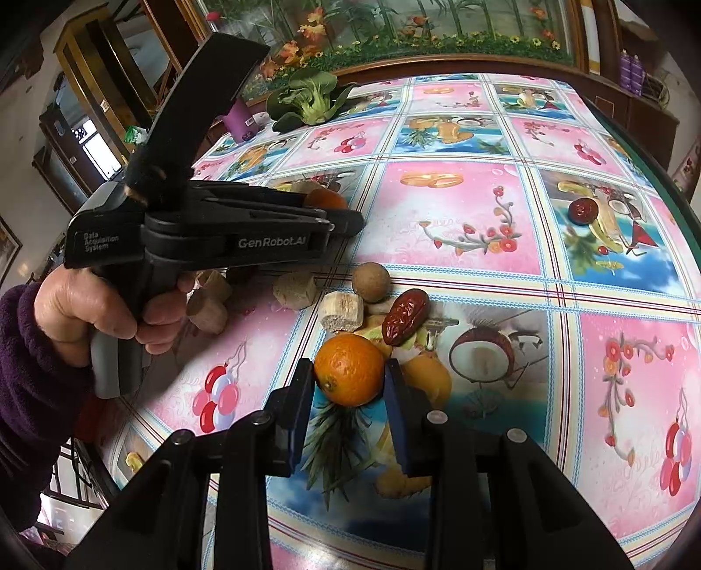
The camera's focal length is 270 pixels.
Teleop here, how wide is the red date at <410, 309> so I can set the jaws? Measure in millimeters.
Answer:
16 mm
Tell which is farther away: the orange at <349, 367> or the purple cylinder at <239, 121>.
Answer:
the purple cylinder
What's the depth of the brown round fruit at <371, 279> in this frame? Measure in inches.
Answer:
5.4 in
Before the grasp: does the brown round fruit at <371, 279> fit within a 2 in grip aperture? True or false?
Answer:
true
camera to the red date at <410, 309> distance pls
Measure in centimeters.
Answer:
12.7 cm
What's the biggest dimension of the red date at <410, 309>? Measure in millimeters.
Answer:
31 mm
